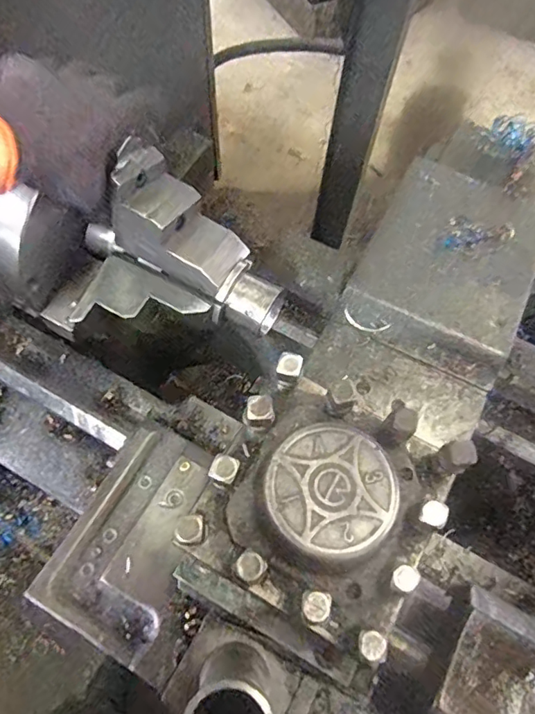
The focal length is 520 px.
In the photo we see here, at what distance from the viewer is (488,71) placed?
6.484 feet

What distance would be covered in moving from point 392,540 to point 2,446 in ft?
1.71

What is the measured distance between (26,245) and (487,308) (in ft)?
1.50

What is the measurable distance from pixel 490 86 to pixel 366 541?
213.6 cm

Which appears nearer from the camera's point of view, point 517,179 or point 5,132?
point 5,132

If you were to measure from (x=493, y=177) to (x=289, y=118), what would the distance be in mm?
1365

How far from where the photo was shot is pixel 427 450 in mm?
376

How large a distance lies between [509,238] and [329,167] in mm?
498

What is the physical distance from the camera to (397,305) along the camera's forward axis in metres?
0.56

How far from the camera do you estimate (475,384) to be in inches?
21.34

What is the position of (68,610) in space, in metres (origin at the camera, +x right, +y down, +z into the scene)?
(-0.184, 0.235, 0.479)

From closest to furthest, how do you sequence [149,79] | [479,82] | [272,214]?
1. [149,79]
2. [272,214]
3. [479,82]

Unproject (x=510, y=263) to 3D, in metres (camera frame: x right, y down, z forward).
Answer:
(0.276, -0.107, 0.586)

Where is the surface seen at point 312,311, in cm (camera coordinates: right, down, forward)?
(5.6, -5.6, 63.2)

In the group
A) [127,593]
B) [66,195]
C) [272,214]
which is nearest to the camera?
[66,195]

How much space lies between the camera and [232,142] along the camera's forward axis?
1.88 meters

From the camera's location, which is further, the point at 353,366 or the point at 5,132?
the point at 353,366

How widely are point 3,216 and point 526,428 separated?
0.58m

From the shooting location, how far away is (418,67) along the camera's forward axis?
6.920ft

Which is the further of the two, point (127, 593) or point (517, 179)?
point (517, 179)

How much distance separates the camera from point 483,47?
202.4cm

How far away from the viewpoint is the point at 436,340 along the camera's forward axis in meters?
0.56

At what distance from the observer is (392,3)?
0.77 metres
